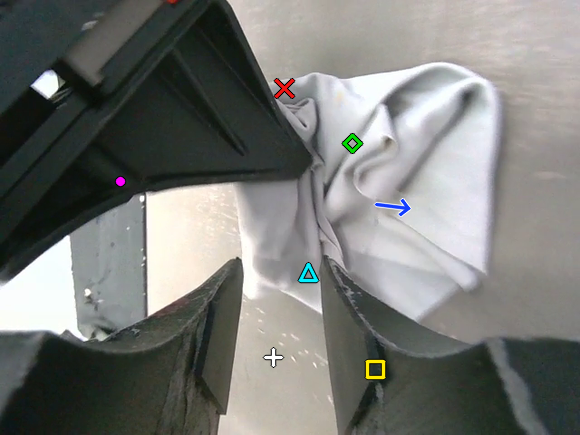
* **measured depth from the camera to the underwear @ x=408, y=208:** 144 mm
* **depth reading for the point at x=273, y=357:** 206 mm
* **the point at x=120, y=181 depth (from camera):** 99 mm
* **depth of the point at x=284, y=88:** 163 mm
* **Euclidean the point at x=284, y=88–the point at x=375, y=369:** 134 mm
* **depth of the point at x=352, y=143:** 144 mm
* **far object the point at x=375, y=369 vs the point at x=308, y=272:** the point at x=308, y=272
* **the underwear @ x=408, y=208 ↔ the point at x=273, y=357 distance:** 120 mm
